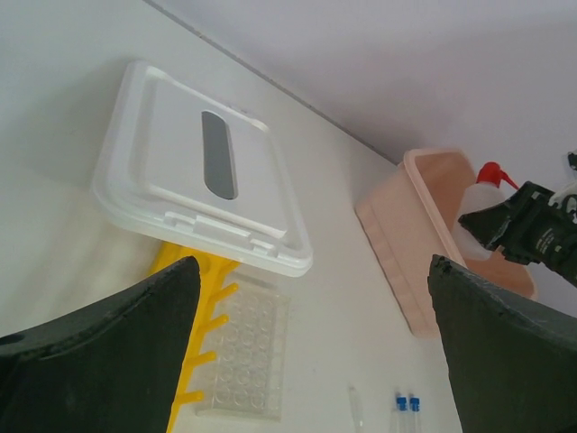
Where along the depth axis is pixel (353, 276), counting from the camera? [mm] 583 mm
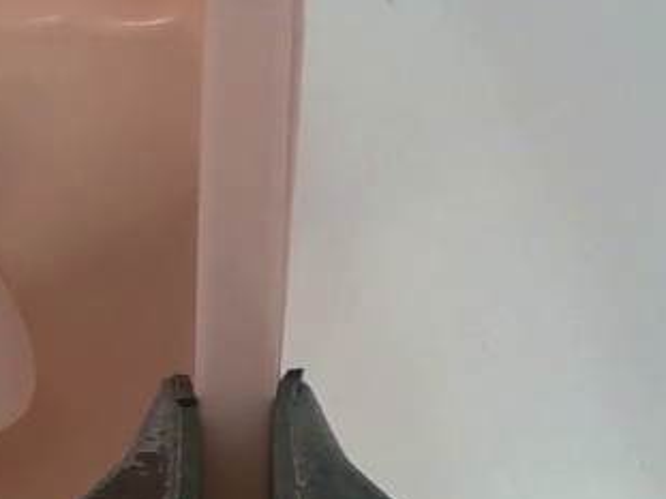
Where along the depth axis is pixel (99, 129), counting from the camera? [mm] 236 mm
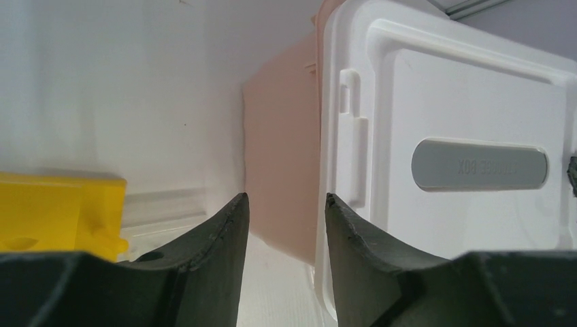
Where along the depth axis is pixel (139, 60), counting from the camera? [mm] 243 mm
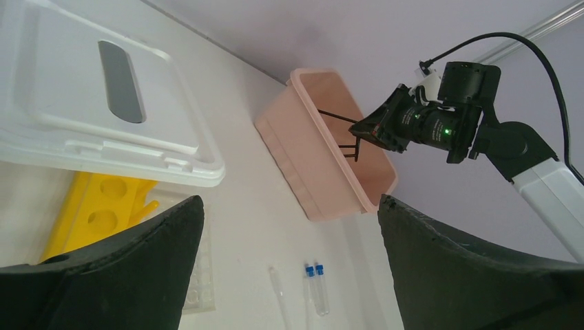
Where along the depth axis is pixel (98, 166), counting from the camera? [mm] 244 mm
